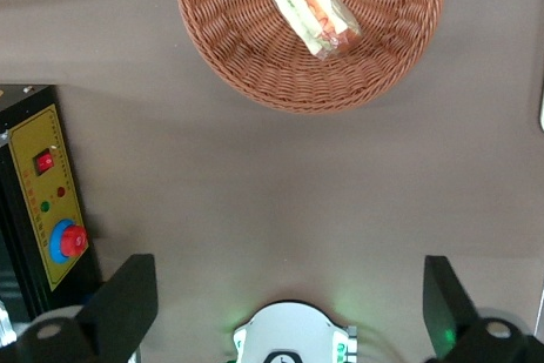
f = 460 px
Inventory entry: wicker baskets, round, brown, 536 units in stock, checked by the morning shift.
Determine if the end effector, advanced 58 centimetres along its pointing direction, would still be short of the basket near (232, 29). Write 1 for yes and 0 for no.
0
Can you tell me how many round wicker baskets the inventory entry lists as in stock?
536 units
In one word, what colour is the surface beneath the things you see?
Grey
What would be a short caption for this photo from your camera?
Wicker basket with a wrapped food item
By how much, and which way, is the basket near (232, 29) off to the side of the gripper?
10.2 centimetres left
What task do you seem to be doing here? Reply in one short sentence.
I seem to be picking up a wrapped food item from a basket or placing it there.
